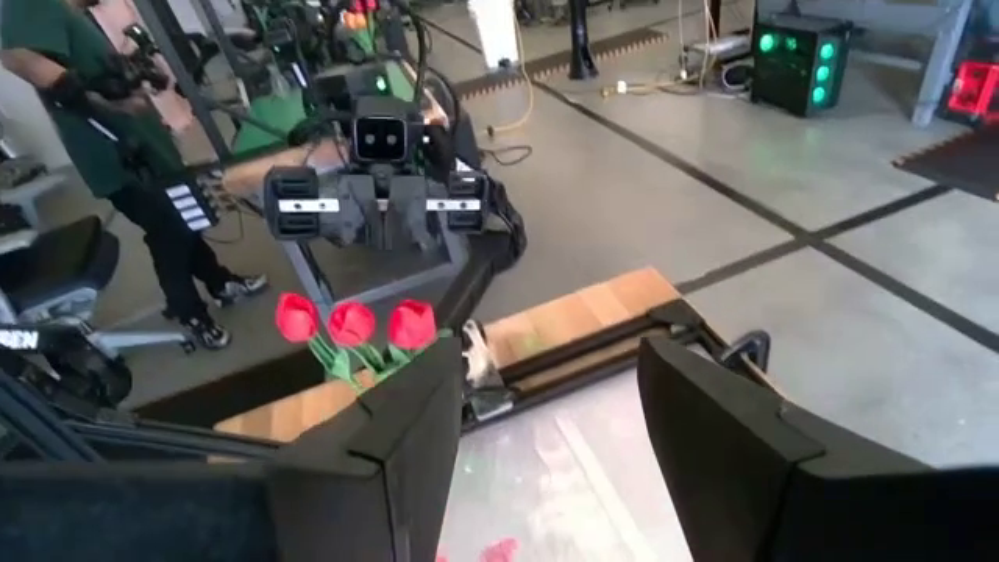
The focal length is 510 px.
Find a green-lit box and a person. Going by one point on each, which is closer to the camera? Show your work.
Green-lit box: at (796, 63), depth: about 288.8 cm
Person: at (78, 94), depth: about 150.6 cm
Compare the depths: 150.6 < 288.8
Closer: person
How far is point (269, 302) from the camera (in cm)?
247.3
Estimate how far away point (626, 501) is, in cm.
55.4
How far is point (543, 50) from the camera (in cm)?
491.2
